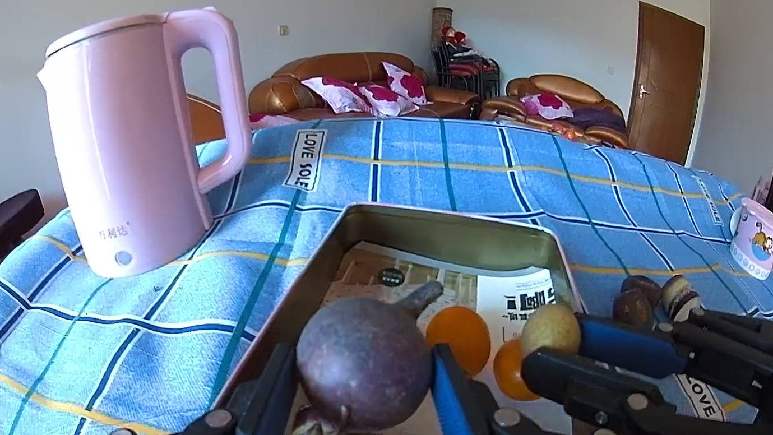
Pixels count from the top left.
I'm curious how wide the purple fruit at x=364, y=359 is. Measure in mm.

41mm.

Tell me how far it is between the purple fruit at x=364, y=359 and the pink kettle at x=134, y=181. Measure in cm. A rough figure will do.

24cm.

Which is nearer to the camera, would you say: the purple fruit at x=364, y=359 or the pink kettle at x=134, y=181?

The purple fruit.

